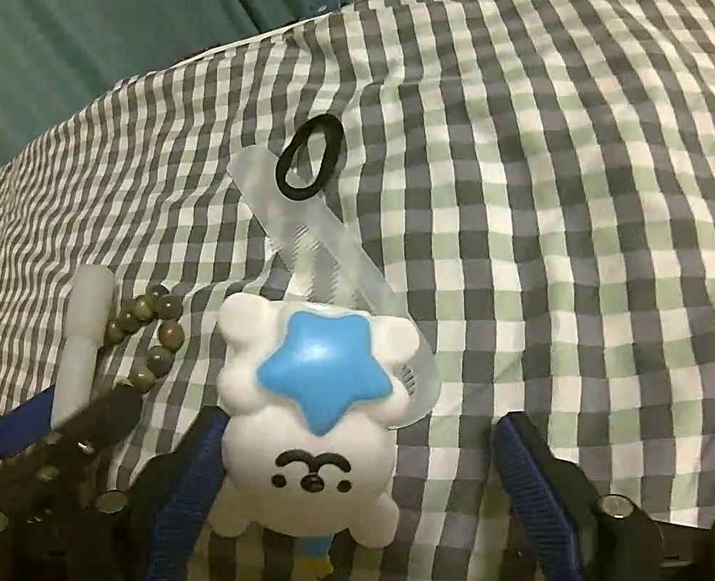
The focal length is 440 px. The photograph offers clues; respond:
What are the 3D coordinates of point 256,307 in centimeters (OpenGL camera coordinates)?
(-2.3, -0.4, -10.1)

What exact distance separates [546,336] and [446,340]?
0.031m

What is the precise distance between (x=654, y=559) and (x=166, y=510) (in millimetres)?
87

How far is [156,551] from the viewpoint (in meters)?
0.061

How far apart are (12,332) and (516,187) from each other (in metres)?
0.318

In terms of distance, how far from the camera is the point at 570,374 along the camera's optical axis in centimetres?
11.3

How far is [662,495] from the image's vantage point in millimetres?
86

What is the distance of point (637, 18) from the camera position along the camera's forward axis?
149mm

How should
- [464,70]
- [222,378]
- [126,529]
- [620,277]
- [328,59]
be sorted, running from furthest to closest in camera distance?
1. [328,59]
2. [464,70]
3. [620,277]
4. [222,378]
5. [126,529]

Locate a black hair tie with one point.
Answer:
(310, 165)

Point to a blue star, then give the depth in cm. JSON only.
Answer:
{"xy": [325, 368], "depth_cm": 9.3}

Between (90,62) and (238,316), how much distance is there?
4.484 ft

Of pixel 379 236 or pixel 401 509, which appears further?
pixel 379 236

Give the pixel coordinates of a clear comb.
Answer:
[323, 254]

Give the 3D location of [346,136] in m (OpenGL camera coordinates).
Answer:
(-0.005, 0.066, -0.184)

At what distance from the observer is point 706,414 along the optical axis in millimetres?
90

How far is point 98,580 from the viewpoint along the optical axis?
49 mm

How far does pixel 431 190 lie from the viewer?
0.155 meters

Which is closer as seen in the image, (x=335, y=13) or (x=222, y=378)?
(x=222, y=378)

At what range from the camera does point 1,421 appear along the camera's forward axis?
0.491 feet
